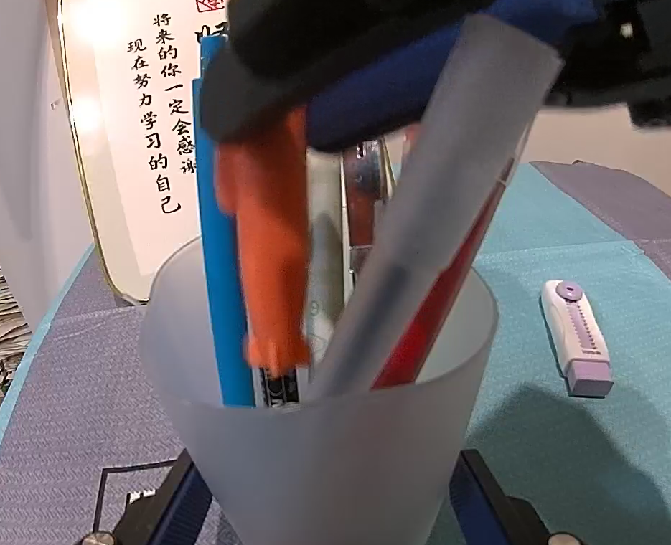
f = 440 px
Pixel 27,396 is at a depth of 0.187 m.
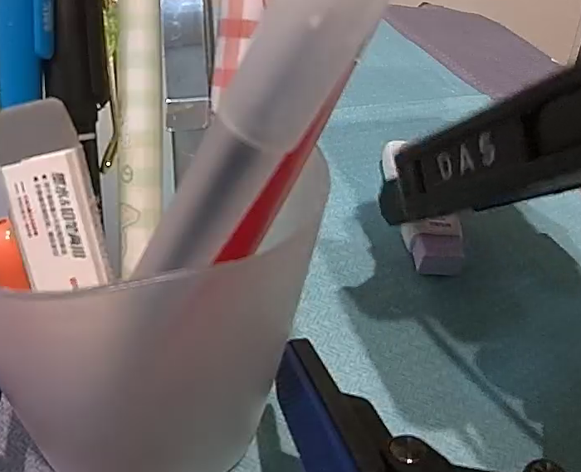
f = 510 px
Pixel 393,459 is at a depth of 0.081 m.
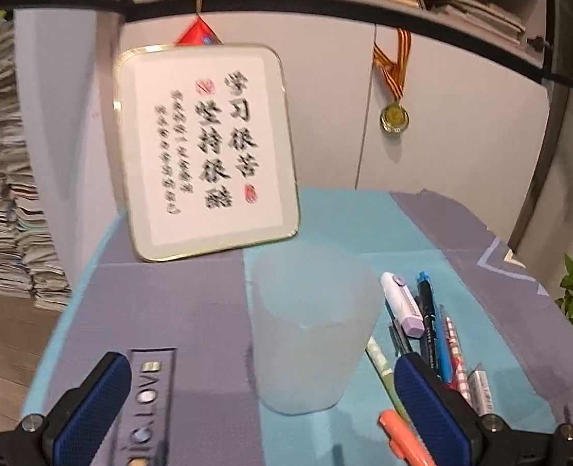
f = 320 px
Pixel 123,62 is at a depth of 0.279 m.
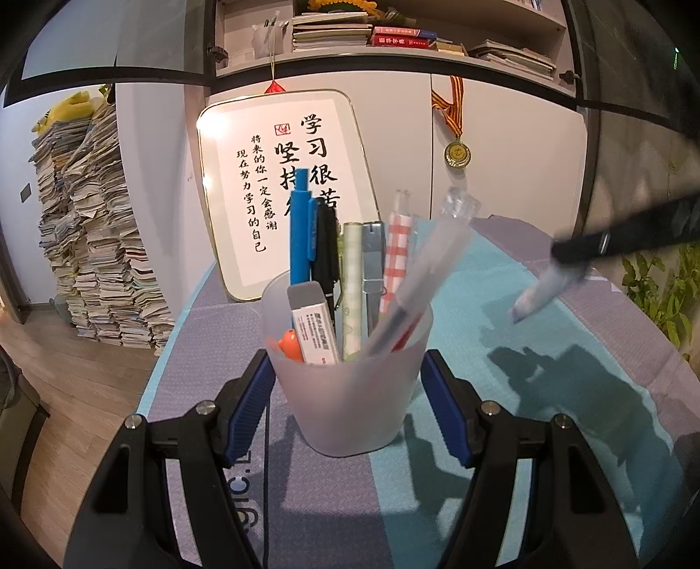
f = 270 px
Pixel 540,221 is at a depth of 0.638 m.
